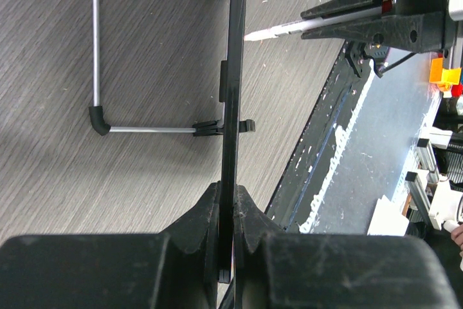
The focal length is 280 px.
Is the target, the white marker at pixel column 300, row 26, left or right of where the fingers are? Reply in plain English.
Relative to the end effector, the white marker at pixel column 300, row 26 falls on the right.
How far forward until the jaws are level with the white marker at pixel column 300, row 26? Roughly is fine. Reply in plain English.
Moving straight along its axis, the tool tip reaches the level of the white marker at pixel column 300, row 26 after 16 centimetres.
